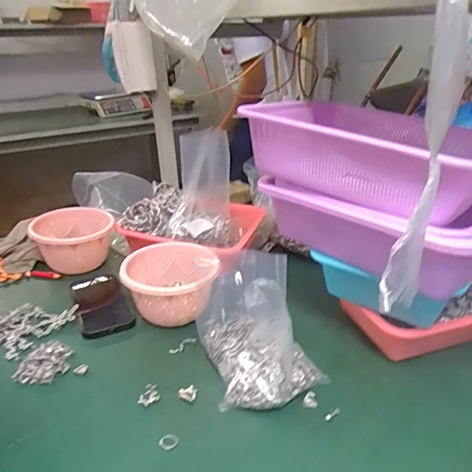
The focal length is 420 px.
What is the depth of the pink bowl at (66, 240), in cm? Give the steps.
Endpoints: (27, 230), (113, 230)
Actual size ≈ 16.5 cm
Size in pixels = 113 - 27 = 86 px
Distance = focal length · actual size / size in pixels = 420 · 16.5 / 86 = 80.6 cm
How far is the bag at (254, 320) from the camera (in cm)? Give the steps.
Endpoints: (232, 258), (282, 406)
Actual size ≈ 20.6 cm
Size in pixels = √((282 - 232)² + (406 - 258)²) = 156 px
Distance = focal length · actual size / size in pixels = 420 · 20.6 / 156 = 55.5 cm
